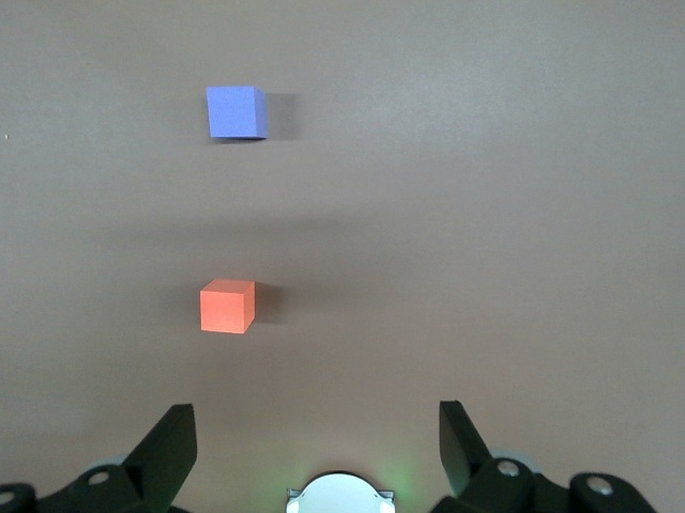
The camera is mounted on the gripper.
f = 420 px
- how far is the orange block at [227, 299] in front of gripper along the direction its pointing
Options: 692 mm | 409 mm
- 409 mm
- Under 800 mm from my fingertips to the blue block at [237, 107]?
Options: Yes | No
- Yes
- Is the orange block at [227, 299] located at the right of the gripper, in this picture?
Options: Yes | No
- No
